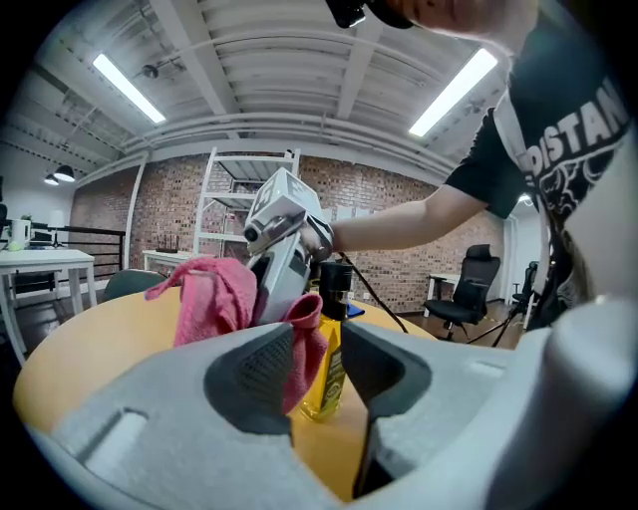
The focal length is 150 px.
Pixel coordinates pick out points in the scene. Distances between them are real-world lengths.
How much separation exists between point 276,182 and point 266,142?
2.546m

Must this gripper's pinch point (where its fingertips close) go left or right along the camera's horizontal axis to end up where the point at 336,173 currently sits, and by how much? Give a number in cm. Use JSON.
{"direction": "right", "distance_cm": 26.1}

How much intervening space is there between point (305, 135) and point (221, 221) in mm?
1832

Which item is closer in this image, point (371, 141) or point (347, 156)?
point (371, 141)

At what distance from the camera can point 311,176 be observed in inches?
81.13

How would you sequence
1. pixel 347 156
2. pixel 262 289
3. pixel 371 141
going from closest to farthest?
pixel 262 289
pixel 371 141
pixel 347 156

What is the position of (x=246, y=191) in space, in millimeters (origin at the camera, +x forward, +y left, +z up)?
(1972, 1037, 858)

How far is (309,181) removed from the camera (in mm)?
2057

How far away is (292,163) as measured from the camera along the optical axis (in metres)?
1.433

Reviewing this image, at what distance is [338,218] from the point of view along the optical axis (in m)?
2.107

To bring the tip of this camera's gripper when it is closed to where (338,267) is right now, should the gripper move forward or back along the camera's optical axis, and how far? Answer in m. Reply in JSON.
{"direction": "forward", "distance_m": 0.029}

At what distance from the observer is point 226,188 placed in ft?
6.362

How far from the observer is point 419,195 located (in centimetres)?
227.1

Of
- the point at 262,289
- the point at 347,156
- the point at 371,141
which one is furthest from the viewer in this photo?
the point at 347,156

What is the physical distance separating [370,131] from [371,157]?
54.9 centimetres

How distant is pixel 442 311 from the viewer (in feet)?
3.707

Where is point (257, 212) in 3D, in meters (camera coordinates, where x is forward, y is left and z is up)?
(0.180, 0.077, 0.049)

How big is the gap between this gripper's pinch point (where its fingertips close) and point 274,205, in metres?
0.131

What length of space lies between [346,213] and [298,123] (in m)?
1.491

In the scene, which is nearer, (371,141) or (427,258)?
(371,141)

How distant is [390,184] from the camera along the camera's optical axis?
2.210m

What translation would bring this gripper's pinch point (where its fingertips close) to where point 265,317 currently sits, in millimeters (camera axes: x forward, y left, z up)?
(-4, 48, 3)

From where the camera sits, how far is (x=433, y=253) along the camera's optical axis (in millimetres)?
2313

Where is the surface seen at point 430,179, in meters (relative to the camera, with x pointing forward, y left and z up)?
(2.275, -2.084, 1.334)

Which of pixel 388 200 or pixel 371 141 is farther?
pixel 388 200

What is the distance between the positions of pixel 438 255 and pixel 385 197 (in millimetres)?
1467

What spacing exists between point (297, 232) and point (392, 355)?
13.5 cm
